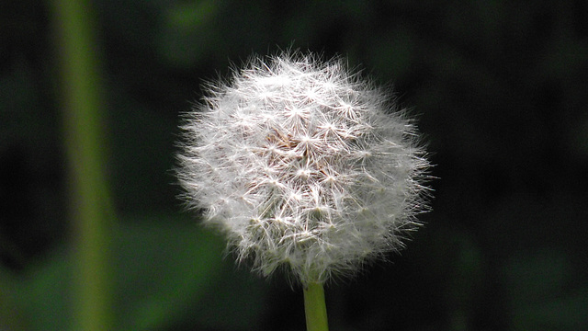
I'm about to grab the dandelion seed @ (x=303, y=166). How wide is it? Tell me briefly.
The dandelion seed @ (x=303, y=166) is approximately 1.7 in in width.

